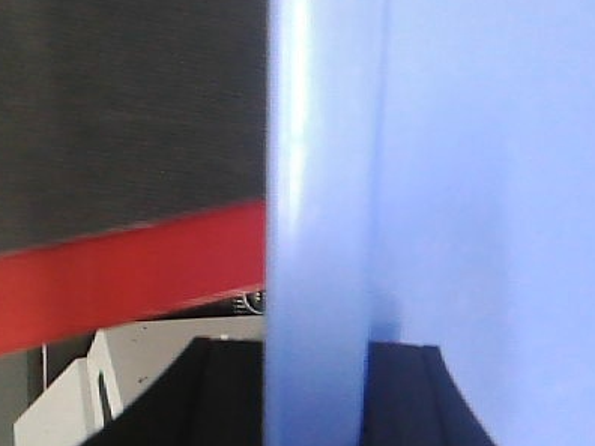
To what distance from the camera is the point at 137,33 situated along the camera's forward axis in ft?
0.85

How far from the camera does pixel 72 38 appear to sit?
25.4 cm

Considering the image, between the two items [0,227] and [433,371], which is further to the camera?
[0,227]

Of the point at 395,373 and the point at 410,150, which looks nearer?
the point at 395,373

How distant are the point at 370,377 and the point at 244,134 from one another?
18.0cm

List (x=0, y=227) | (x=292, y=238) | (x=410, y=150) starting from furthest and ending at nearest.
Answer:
(x=0, y=227), (x=410, y=150), (x=292, y=238)

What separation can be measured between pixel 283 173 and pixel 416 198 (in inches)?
2.29

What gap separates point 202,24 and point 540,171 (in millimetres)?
155

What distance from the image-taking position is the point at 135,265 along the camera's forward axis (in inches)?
10.39

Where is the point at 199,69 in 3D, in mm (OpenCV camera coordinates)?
(-35, -54, 263)

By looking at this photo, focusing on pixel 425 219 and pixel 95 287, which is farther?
pixel 95 287

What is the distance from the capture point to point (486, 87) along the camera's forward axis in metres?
0.14

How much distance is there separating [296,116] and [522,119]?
7.3 centimetres

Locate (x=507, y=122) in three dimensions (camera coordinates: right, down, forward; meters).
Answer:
(0.040, -0.019, 0.141)

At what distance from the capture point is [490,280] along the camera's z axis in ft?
0.48

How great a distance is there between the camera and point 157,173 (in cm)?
26.0

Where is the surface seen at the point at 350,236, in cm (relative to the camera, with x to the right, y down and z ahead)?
(0.6, 0.2, 8.8)

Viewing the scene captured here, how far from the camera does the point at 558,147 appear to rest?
0.15 meters

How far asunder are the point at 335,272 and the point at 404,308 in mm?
58

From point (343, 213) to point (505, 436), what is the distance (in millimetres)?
93

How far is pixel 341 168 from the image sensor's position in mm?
85

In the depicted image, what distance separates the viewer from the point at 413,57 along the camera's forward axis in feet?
0.44

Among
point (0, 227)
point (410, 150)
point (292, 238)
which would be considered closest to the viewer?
point (292, 238)
